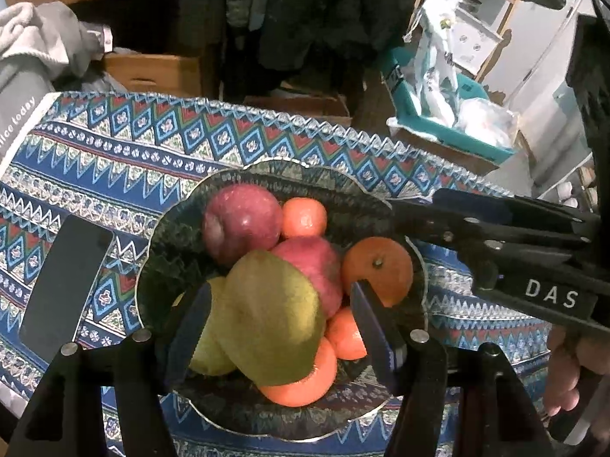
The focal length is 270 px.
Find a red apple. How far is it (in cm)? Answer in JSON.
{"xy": [243, 217], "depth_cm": 20.2}
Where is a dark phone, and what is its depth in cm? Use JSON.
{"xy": [72, 264], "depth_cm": 20.8}
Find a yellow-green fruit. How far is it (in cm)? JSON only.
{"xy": [267, 317], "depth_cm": 12.4}
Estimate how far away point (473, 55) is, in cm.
51.4
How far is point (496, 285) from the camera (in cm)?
6.1
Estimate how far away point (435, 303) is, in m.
0.228
